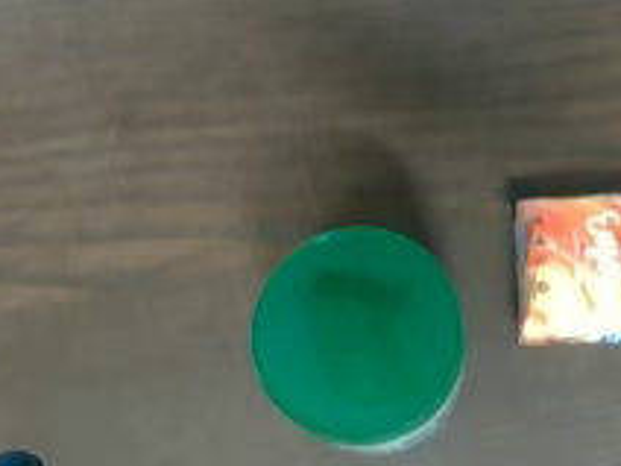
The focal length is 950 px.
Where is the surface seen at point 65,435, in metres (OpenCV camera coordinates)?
(-0.089, 0.075, 0.385)

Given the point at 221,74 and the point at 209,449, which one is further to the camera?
the point at 221,74

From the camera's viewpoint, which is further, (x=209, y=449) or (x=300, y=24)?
(x=300, y=24)

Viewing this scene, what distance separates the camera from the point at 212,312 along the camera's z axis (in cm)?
38.9

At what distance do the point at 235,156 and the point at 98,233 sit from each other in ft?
0.203

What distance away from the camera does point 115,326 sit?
0.393 m

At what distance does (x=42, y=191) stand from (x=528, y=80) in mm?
205

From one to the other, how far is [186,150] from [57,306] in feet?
0.257

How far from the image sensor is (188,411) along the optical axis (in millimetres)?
380

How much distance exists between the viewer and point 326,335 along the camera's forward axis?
296 millimetres

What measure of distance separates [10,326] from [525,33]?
239 millimetres

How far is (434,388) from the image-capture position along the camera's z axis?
28.8 centimetres

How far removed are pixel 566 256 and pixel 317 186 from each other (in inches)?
4.27

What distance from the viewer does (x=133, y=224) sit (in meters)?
0.403

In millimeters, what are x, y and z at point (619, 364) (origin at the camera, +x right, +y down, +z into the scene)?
(120, 52, 359)

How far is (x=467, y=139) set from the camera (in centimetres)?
39.1

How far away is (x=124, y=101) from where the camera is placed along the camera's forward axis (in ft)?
1.370

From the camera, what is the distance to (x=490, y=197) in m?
0.383

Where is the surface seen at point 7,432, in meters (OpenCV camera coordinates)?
(-0.111, 0.074, 0.389)

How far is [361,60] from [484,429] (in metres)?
0.161

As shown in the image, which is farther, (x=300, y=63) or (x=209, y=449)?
(x=300, y=63)
